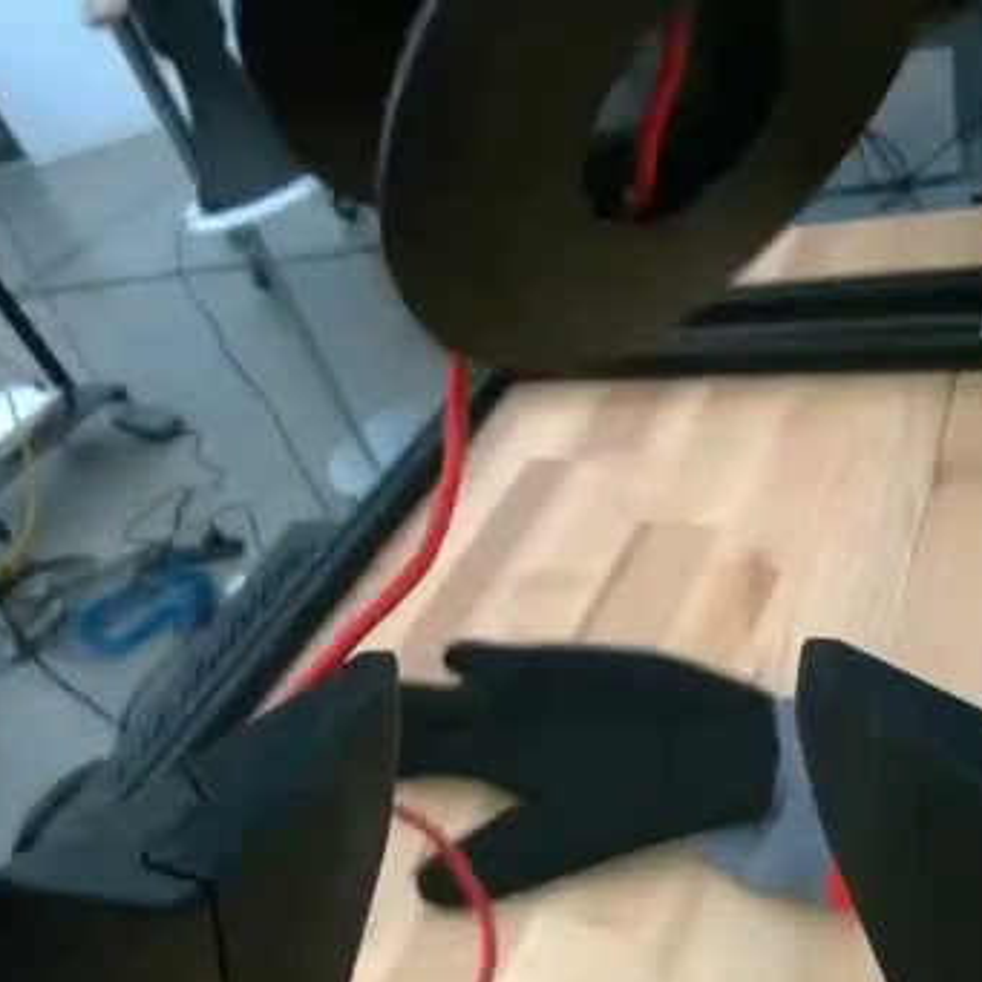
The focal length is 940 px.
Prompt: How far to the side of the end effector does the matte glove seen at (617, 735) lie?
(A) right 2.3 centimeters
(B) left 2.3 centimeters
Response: A

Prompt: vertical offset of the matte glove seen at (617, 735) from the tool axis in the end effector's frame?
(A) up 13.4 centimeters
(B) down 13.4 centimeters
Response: B

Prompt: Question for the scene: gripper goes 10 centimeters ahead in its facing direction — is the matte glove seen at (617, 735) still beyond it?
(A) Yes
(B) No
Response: A

